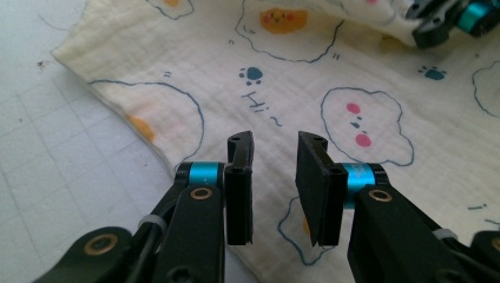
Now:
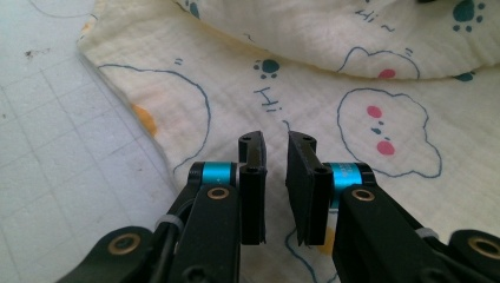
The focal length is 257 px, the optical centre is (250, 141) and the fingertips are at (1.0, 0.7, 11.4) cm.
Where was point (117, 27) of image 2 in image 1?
[101, 37]
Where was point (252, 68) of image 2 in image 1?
[238, 77]
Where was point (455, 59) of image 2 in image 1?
[428, 59]
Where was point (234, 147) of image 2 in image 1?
[225, 147]
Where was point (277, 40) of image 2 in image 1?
[260, 49]
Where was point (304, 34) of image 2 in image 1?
[285, 42]
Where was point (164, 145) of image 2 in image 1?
[162, 148]
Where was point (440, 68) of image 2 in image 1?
[414, 67]
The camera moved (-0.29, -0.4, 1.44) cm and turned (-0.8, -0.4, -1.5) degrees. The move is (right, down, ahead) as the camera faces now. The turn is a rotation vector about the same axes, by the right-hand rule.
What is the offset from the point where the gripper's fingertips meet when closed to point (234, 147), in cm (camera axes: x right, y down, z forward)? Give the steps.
Same point in image 1: (225, 147)
Lens distortion: small
With the camera's turn undone = (225, 147) rotated by (0.8, 0.4, 1.5) degrees = (227, 143)
Disparity in x = 227 - 234 = -7 px, too small to triangulate
Estimated depth ~ 11.9 cm
Right of the camera = (x - centre x) * depth / focal length = (234 - 250) * 11.9 / 257 = -0.7 cm
Down from the camera = (y - centre y) * depth / focal length = (147 - 141) * 11.9 / 257 = 0.3 cm
From the fingertips = (right, down, depth) - fingertips = (-0.7, 0.3, 11.9) - (1.0, 0.7, 11.4) = (-1.7, -0.4, 0.5) cm
Between the fingers? maybe
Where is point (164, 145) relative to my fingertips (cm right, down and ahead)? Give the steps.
Same point in image 1: (162, 148)
Lens distortion: small
With the camera's turn undone = (162, 148) rotated by (0.8, 0.4, 1.5) degrees = (164, 142)
Disparity in y = 142 - 145 = -3 px, too small to triangulate
Estimated depth ~ 12.0 cm
Right of the camera = (x - centre x) * depth / focal length = (164 - 250) * 12.0 / 257 = -4.0 cm
Down from the camera = (y - centre y) * depth / focal length = (145 - 141) * 12.0 / 257 = 0.2 cm
From the fingertips = (right, down, depth) - fingertips = (-4.0, 0.2, 12.0) - (1.0, 0.7, 11.4) = (-5.0, -0.5, 0.6) cm
Between the fingers? maybe
